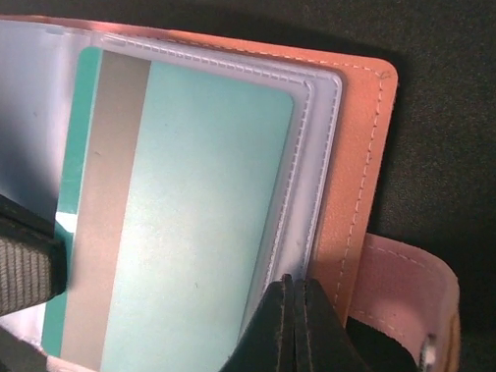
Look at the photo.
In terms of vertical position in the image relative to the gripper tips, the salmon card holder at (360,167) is further up.
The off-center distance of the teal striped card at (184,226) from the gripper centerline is 29 mm left.
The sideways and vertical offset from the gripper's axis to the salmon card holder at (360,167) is 16 mm right and 31 mm up.
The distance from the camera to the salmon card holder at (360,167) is 94 mm.
